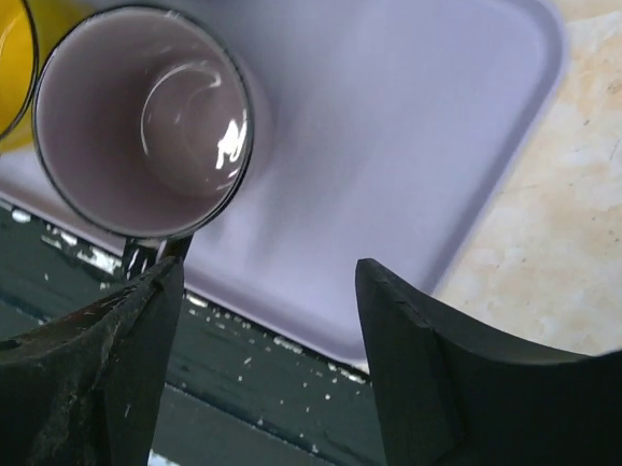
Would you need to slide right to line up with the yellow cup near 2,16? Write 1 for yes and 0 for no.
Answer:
0
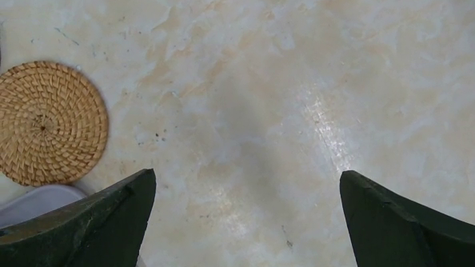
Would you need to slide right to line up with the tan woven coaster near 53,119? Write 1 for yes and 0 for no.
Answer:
0
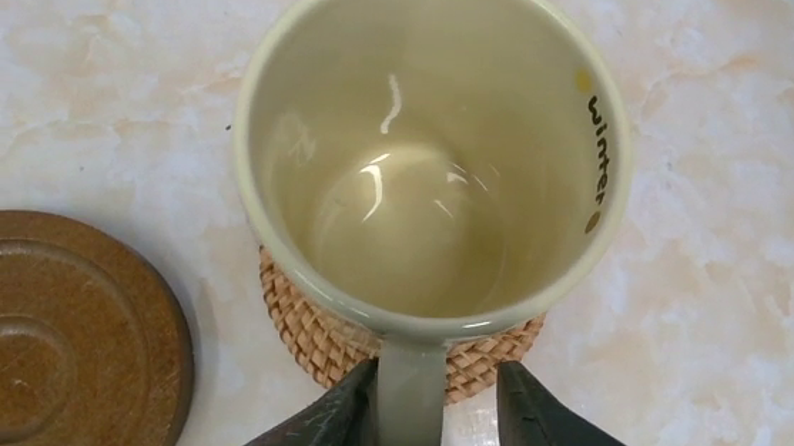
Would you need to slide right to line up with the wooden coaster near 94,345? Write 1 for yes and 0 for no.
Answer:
0
